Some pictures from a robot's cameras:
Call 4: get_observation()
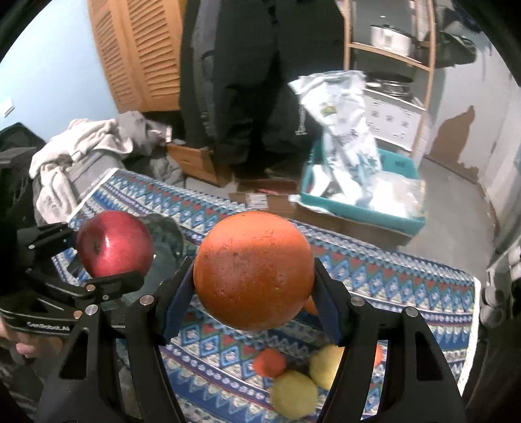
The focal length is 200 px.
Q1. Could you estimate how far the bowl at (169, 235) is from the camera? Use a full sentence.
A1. The depth of the bowl at (169, 235) is 38.2 cm.

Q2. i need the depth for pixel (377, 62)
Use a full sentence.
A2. The camera is separated from pixel (377, 62) by 54.1 cm.

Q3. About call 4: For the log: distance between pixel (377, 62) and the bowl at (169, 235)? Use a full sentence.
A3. Measured point to point, pixel (377, 62) and the bowl at (169, 235) are 96.8 cm apart.

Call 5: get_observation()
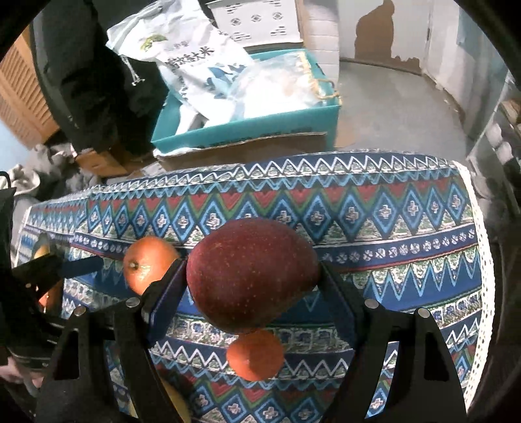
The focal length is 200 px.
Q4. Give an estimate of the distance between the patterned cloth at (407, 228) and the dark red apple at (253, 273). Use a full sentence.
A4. The 3D distance between the patterned cloth at (407, 228) and the dark red apple at (253, 273) comes to 17.7 cm.

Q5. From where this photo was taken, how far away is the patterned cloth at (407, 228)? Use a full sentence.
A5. Seen from the camera, the patterned cloth at (407, 228) lies at a depth of 16.2 cm.

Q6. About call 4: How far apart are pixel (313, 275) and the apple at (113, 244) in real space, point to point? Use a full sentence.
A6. Measured in 3D, the distance from pixel (313, 275) to the apple at (113, 244) is 14.5 cm.

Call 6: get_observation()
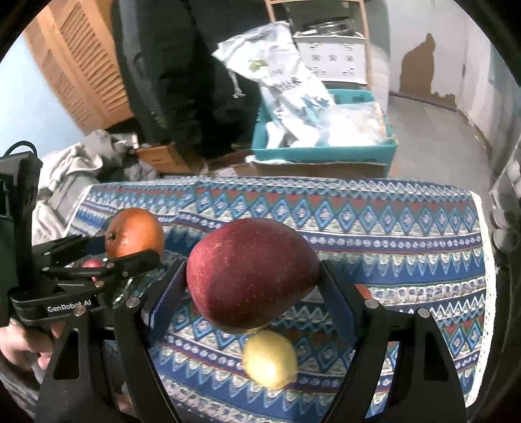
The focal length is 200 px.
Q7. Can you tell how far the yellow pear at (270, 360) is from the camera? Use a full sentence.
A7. The depth of the yellow pear at (270, 360) is 17.0 cm.

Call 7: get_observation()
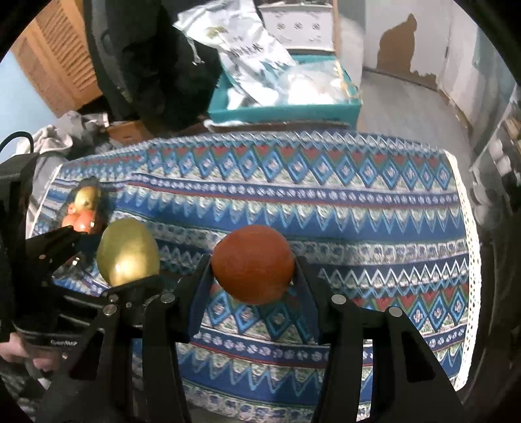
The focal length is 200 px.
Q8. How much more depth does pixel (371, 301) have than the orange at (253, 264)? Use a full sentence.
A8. Compared with the orange at (253, 264), pixel (371, 301) is farther from the lens by 9.3 cm.

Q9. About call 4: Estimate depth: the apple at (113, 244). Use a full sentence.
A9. The scene depth at the apple at (113, 244) is 13.1 cm.

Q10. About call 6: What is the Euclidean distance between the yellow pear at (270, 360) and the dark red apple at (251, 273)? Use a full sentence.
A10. distance from the yellow pear at (270, 360) to the dark red apple at (251, 273) is roughly 15.6 cm

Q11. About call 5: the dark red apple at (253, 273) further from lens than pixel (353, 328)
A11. Yep

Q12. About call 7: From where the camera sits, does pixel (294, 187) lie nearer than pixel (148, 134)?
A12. Yep

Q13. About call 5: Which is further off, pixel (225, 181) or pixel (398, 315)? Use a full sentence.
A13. Between pixel (225, 181) and pixel (398, 315), the object deeper in the scene is pixel (225, 181).

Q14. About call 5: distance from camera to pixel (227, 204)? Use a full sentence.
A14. Looking through the camera, pixel (227, 204) is about 21.1 cm away.

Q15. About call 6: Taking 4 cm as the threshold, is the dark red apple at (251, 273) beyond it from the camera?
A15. Yep

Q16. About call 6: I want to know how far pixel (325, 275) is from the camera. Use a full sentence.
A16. Measured from the camera, pixel (325, 275) is 9.8 cm away.

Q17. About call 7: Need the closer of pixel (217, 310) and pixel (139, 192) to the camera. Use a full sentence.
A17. In the depth comparison of pixel (217, 310) and pixel (139, 192), the closer one is pixel (217, 310).

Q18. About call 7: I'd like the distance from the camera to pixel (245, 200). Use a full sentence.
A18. Pixel (245, 200) is at a depth of 28.4 cm.

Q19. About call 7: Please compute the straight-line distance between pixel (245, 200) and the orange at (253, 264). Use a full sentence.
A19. The actual distance between pixel (245, 200) and the orange at (253, 264) is close to 19.0 cm.

